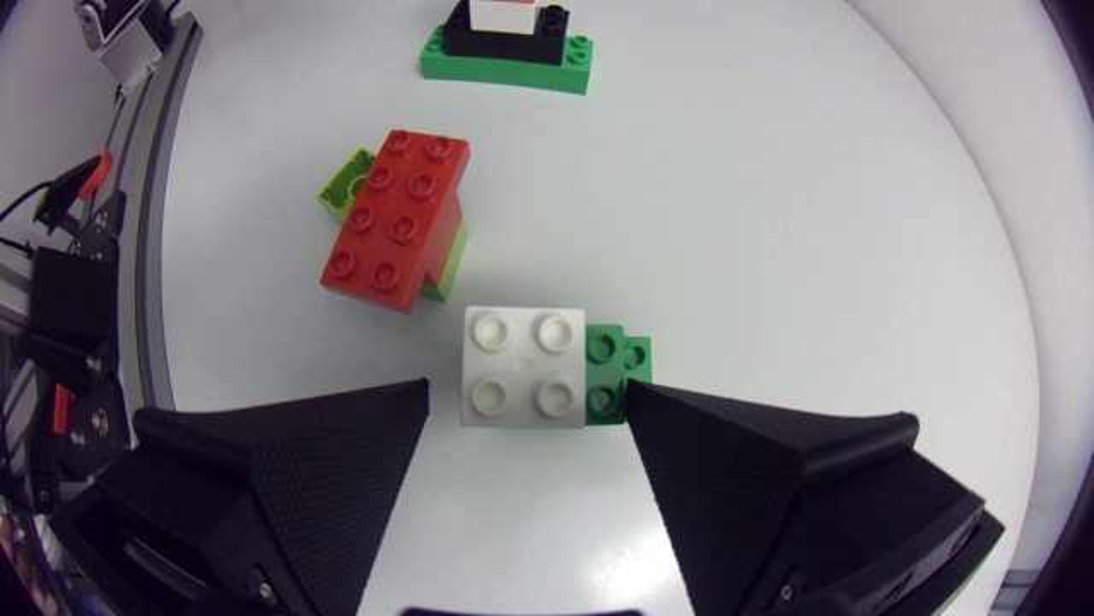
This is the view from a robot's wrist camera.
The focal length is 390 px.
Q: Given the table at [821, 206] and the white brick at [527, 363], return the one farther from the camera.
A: table
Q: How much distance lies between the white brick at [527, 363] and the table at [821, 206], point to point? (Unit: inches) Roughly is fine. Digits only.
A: 8
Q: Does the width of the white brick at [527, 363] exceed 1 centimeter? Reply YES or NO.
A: YES
